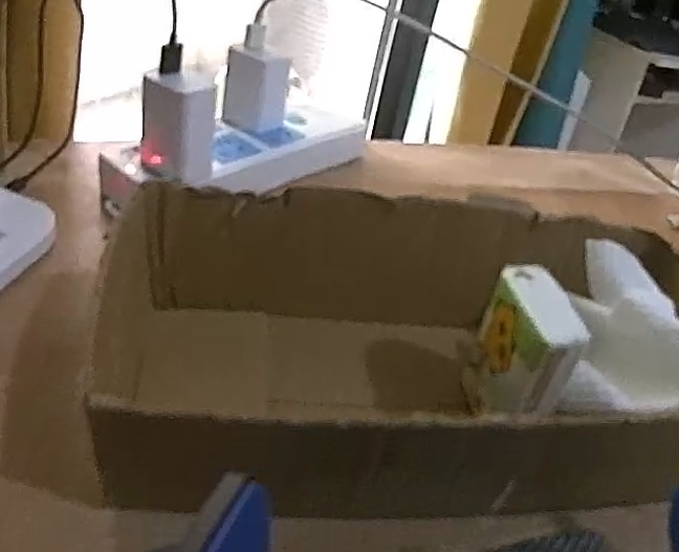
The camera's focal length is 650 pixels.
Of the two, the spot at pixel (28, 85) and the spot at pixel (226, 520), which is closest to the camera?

spot at pixel (226, 520)

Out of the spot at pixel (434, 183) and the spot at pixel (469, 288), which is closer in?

spot at pixel (469, 288)

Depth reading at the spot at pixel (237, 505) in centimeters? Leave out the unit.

10.4

